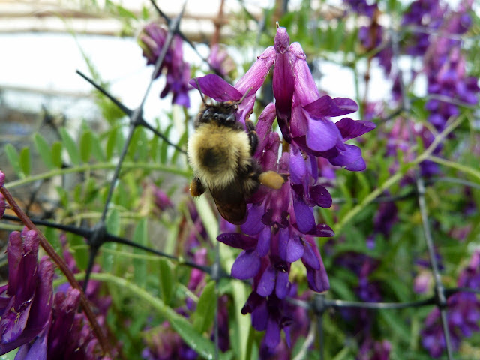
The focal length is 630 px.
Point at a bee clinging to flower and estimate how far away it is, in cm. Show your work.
Pixel: (227, 160)
Edge pixels: (197, 83), (242, 223)
Size in the image = sqrt((242 - 197)**2 + (223 - 83)**2) = 147 px
Real size ~ 1.6 cm
Depth = focal length * real size / size in the image = 630 * 1.6 / 147 = 6.9 cm
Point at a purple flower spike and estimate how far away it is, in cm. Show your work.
Pixel: (300, 172)
Edge pixels: (271, 352), (286, 32)
Size in the image = sqrt((286 - 271)**2 + (352 - 32)**2) = 320 px
Real size ~ 3.3 cm
Depth = focal length * real size / size in the image = 630 * 3.3 / 320 = 6.5 cm
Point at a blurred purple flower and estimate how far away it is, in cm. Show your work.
Pixel: (169, 63)
Edge pixels: (148, 23), (188, 106)
Size in the image = sqrt((188 - 148)**2 + (106 - 23)**2) = 92 px
Real size ~ 1.6 cm
Depth = focal length * real size / size in the image = 630 * 1.6 / 92 = 11.0 cm
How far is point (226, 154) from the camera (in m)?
0.069
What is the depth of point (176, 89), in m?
0.108
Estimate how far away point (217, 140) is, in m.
0.069
